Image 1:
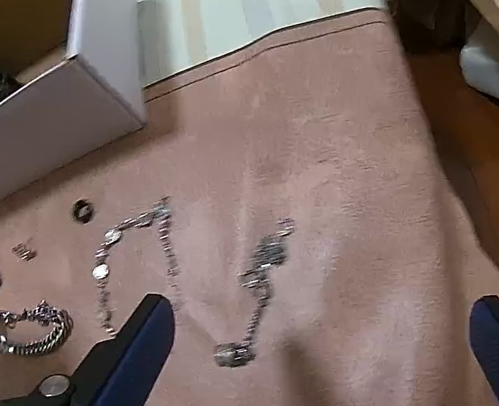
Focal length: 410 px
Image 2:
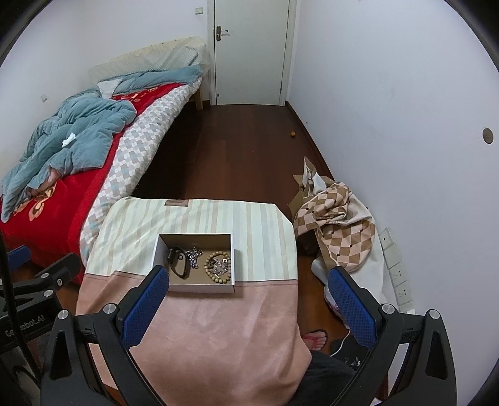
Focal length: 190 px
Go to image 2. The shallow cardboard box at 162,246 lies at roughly 0.43 m from the camera.
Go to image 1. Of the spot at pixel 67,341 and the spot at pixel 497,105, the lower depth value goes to the spot at pixel 67,341.
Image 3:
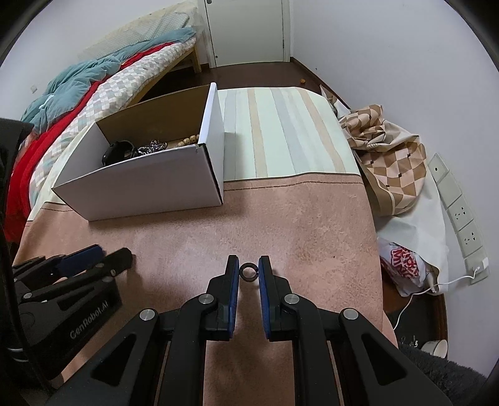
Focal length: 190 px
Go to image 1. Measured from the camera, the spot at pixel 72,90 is 0.19 m away.
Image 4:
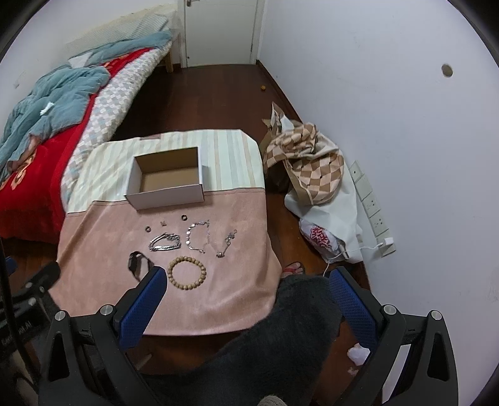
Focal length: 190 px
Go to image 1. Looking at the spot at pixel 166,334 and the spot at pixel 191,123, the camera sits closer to the spot at pixel 166,334.
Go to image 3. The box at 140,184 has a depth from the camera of 0.14 m.
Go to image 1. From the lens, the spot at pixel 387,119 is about 0.19 m away.
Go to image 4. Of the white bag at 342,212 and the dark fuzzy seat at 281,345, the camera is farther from the white bag.
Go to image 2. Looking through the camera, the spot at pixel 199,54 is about 1.47 m away.
